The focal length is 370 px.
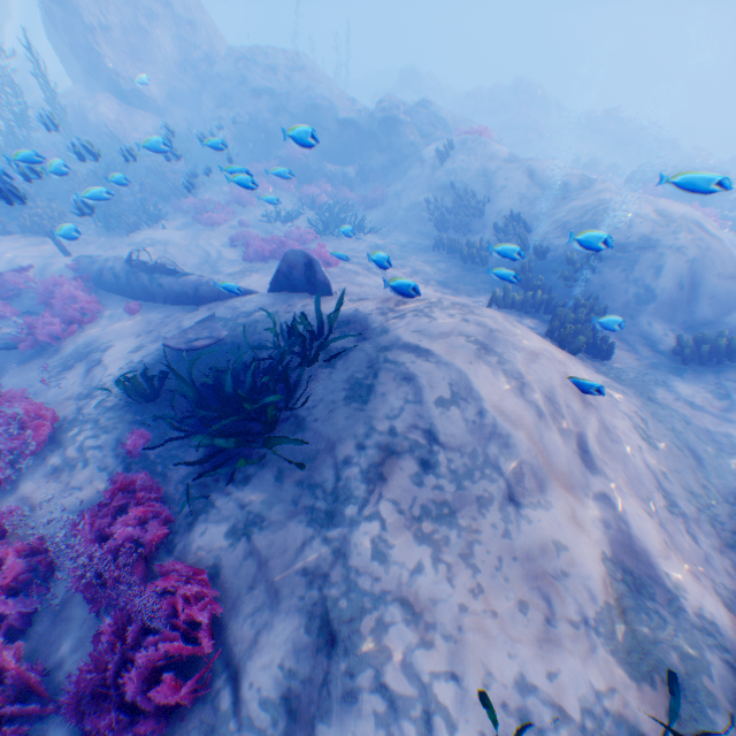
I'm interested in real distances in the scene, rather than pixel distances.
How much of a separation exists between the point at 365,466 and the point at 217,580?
191 centimetres

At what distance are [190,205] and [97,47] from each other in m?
9.33

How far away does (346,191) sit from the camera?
18.7 metres

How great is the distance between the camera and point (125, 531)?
3.94 meters

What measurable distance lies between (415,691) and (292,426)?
291cm

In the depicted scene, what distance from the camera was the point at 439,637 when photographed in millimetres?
3100

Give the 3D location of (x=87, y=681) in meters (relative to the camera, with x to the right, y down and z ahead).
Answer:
(-2.33, 2.60, 3.06)

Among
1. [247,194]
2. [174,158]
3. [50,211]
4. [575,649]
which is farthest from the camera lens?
[247,194]

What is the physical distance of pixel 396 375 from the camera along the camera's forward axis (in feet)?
15.3

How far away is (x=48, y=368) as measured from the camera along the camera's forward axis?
825cm

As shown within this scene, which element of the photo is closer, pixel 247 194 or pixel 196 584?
pixel 196 584

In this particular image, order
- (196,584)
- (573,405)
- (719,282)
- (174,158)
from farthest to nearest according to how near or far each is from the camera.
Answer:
(174,158)
(719,282)
(573,405)
(196,584)

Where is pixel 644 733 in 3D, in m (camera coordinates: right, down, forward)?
(2.09, 2.75, 2.78)

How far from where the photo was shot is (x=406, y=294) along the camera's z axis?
6.43 metres

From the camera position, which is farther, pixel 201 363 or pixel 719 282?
pixel 719 282

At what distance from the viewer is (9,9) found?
27094 millimetres

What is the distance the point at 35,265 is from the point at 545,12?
105114 millimetres

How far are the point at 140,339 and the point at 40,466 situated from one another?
352 centimetres

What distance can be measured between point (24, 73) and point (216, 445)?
128 ft

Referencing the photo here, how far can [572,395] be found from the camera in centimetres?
499

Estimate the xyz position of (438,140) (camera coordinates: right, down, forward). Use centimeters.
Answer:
(370, -1189, 1927)

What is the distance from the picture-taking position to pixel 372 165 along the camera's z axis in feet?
62.1

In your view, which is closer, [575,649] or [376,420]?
[575,649]
